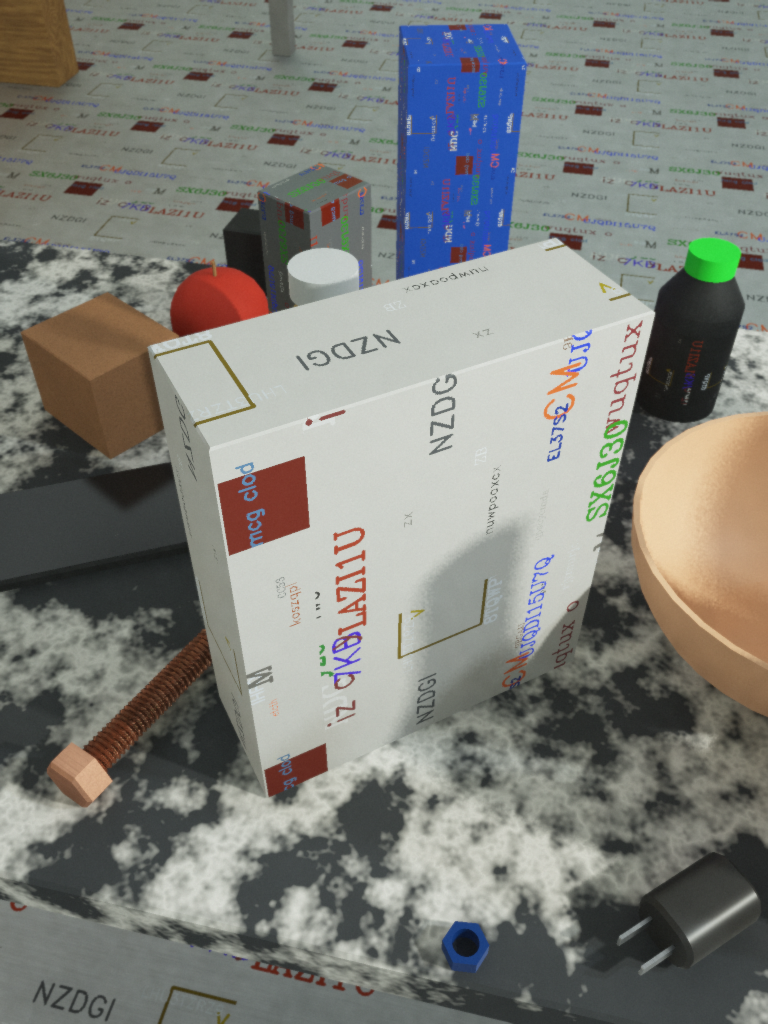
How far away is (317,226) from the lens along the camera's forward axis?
468 millimetres

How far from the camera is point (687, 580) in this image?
19.64 inches

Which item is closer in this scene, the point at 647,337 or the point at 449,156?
the point at 647,337

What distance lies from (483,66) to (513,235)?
5.217ft

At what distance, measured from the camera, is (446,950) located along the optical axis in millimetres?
366

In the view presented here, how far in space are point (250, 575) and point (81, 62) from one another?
2980 mm

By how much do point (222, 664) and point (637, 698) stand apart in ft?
0.667

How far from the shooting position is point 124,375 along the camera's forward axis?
56.1 cm

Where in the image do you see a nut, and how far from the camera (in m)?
(471, 934), 0.373 m

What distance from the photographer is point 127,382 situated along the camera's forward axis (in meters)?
0.566

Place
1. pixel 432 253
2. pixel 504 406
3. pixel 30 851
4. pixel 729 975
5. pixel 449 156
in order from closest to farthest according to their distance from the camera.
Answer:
pixel 504 406 < pixel 729 975 < pixel 30 851 < pixel 449 156 < pixel 432 253

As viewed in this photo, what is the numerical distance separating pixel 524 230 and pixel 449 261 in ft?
5.120

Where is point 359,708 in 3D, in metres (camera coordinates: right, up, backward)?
(-0.011, -0.086, -0.408)

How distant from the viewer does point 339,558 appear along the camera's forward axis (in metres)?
0.337

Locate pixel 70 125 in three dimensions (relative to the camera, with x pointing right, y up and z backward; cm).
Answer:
(-83.0, 102.3, -247.6)

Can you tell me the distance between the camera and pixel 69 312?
595 mm

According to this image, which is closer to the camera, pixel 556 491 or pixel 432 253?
pixel 556 491

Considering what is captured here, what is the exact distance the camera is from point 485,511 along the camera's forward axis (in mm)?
361
